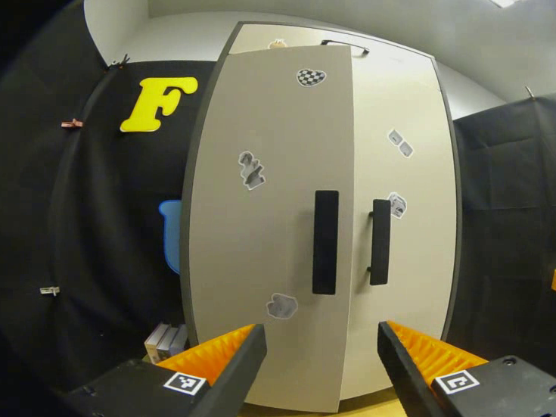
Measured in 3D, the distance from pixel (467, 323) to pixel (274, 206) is 129.0 cm.
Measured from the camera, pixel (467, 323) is 83.1 cm away.
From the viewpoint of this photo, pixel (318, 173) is 28.4 cm away.
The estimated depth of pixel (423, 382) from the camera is 6.0 cm.
